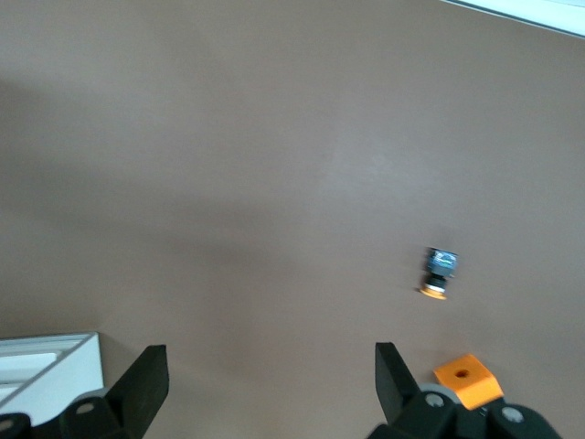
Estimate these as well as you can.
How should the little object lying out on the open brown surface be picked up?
Grip it gently around its middle, since it is small and could slip or tip.
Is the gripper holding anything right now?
No, there is nothing held between the black fingers.
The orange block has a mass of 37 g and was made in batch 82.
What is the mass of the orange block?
37 g
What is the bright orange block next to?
It is right next to the black gripper finger on the right side of the picture.
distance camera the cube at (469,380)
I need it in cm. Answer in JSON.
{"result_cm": 55}
